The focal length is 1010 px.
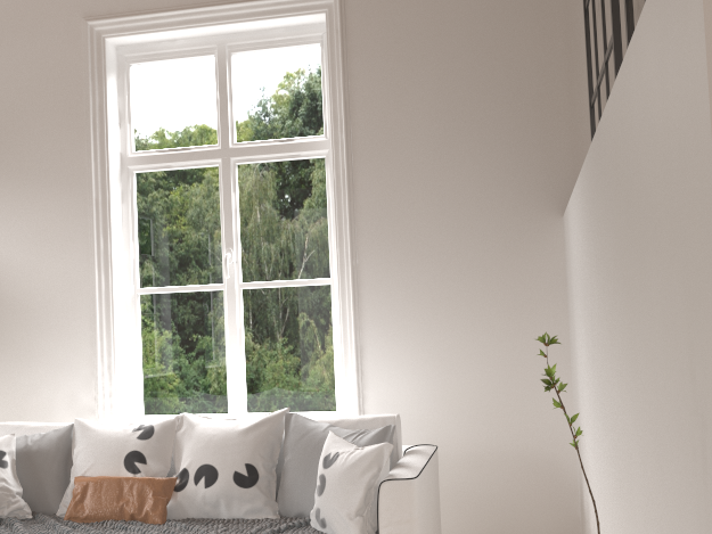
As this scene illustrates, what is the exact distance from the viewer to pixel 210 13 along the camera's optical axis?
4.58 m

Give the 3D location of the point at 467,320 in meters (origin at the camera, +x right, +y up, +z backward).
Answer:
(0.47, -0.23, -4.32)

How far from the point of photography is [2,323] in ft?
15.3

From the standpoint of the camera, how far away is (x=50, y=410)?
460 centimetres

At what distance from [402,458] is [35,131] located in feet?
7.79

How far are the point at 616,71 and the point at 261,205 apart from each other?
213cm

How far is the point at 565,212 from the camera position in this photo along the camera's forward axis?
4003mm

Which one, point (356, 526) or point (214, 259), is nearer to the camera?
point (356, 526)

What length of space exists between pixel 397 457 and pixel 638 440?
211 cm

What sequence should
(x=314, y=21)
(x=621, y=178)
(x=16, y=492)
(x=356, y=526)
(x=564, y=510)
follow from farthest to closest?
(x=314, y=21) → (x=564, y=510) → (x=16, y=492) → (x=356, y=526) → (x=621, y=178)

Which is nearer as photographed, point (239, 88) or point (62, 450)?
point (62, 450)

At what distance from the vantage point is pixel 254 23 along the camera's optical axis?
4.59 metres

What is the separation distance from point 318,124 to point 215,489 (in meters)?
1.83

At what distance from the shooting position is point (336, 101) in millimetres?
4479

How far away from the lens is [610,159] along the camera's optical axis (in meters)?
2.00

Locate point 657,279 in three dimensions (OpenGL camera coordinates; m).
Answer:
(0.41, -0.02, -1.40)

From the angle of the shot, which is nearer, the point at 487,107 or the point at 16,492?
the point at 16,492

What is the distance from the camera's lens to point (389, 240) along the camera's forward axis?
4387 mm

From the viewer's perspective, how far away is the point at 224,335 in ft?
15.4

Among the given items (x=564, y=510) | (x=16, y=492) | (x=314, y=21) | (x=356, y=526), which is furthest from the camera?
(x=314, y=21)

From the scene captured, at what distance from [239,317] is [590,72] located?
188 cm

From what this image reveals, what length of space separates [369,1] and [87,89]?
53.7 inches

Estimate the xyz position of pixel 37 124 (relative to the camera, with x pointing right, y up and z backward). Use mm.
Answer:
(-1506, 674, -4683)
